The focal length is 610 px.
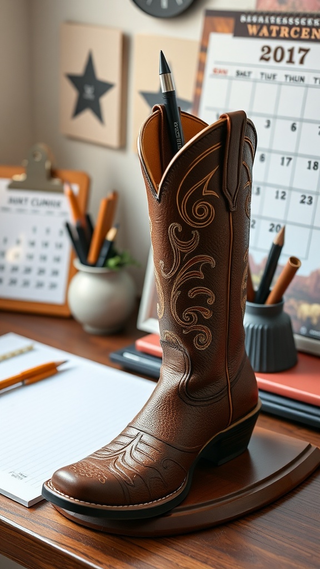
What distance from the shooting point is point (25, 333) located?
0.93m

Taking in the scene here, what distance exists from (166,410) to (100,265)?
16.0 inches

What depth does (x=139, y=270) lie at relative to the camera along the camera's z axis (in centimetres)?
108

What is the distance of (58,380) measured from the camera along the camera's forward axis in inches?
30.2

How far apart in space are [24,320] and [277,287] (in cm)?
44

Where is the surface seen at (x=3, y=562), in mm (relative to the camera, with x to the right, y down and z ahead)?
(-222, 395, 872)

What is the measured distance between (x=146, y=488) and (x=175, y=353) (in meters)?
0.12

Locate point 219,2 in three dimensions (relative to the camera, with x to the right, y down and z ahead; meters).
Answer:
(0.09, -0.41, 0.88)

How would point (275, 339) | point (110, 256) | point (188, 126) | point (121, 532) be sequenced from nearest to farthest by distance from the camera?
point (121, 532)
point (188, 126)
point (275, 339)
point (110, 256)

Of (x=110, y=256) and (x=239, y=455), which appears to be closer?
(x=239, y=455)

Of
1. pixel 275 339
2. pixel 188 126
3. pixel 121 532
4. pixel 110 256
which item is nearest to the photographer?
pixel 121 532

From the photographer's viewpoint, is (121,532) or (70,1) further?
(70,1)

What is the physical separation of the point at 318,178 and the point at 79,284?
1.22 ft

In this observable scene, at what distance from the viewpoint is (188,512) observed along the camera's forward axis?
0.52 m

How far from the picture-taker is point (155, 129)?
0.54 meters

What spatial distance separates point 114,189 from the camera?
1081 millimetres

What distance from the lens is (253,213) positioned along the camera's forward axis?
2.73 ft

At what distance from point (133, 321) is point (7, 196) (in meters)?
0.30

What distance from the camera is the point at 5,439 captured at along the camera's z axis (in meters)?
0.63

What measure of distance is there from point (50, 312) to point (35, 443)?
15.4 inches

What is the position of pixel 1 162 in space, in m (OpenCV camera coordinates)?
(-0.29, -0.22, 1.11)

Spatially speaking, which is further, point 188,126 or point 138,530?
point 188,126

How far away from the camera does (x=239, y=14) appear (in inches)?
32.3
